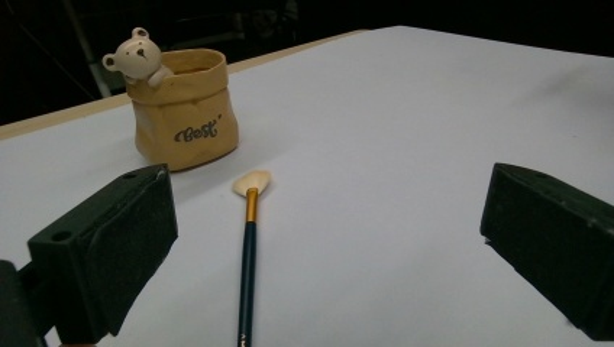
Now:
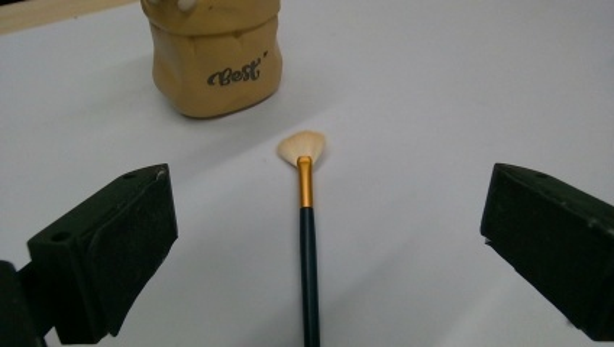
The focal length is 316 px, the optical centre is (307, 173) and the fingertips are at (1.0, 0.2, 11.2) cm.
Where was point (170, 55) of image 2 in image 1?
[145, 122]
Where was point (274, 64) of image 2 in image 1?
[229, 125]
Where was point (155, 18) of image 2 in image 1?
[134, 96]
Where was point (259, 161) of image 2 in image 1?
[217, 196]
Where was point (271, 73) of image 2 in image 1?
[227, 132]
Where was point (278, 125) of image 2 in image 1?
[235, 171]
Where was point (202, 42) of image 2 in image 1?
[168, 109]
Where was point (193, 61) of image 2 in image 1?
[162, 123]
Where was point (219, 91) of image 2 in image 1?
[184, 146]
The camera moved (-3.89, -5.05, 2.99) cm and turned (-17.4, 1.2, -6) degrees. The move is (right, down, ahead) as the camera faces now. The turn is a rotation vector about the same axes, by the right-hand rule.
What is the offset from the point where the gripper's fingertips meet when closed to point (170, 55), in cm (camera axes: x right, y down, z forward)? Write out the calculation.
Same point in image 1: (145, 122)
Lens distortion: small
Corrected for the turn = (145, 122) rotated by (17.4, -1.2, 6) degrees = (130, -6)
Disparity in y = -6 - 55 = -61 px
Pixels from centre = -6 - 173 = -179 px
Depth = (focal length * move down - pixels from centre * move ahead) / disparity = (316 * (-5.05) - (-179) * 2.99) / (-61) = (-1595.8 - (-535.21)) / (-61) = -1060.59 / (-61) = 17.4 cm
Right of the camera = (x - centre x) * depth / focal length = (170 - 307) * 17.4 / 316 = -7.5 cm
Down from the camera = (y - centre y) * depth / focal length = (55 - 173) * 17.4 / 316 = -6.5 cm
Offset = (right, down, depth) - fingertips = (-7.5, -6.5, 17.4) - (1.0, 0.2, 11.2) = (-8.5, -6.7, 6.2) cm
Between the fingers? no
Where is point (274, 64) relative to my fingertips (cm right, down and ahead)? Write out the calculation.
Same point in image 1: (229, 125)
Lens distortion: small
Corrected for the turn = (229, 125) rotated by (17.4, -1.2, 6) degrees = (225, 9)
Disparity in y = 9 - 64 = -55 px
Pixels from centre = 9 - 173 = -164 px
Depth = (focal length * move down - pixels from centre * move ahead) / disparity = (316 * (-5.05) - (-164) * 2.99) / (-55) = (-1595.8 - (-490.36)) / (-55) = -1105.44 / (-55) = 20.1 cm
Right of the camera = (x - centre x) * depth / focal length = (274 - 307) * 20.1 / 316 = -2.1 cm
Down from the camera = (y - centre y) * depth / focal length = (64 - 173) * 20.1 / 316 = -6.9 cm
Offset = (right, down, depth) - fingertips = (-2.1, -6.9, 20.1) - (1.0, 0.2, 11.2) = (-3.1, -7.1, 8.9) cm
Between the fingers? no
